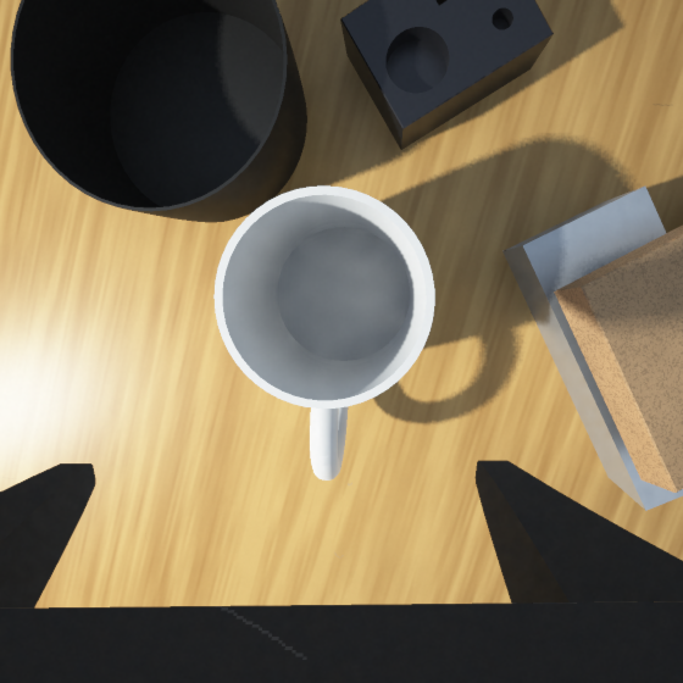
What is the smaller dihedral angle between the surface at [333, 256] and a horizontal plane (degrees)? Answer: 0
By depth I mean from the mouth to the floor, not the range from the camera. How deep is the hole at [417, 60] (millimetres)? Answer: 11
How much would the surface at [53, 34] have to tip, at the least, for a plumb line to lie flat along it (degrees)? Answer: 2
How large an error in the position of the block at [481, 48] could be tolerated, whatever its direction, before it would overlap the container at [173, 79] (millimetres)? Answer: 21
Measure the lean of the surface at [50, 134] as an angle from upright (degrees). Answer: 2
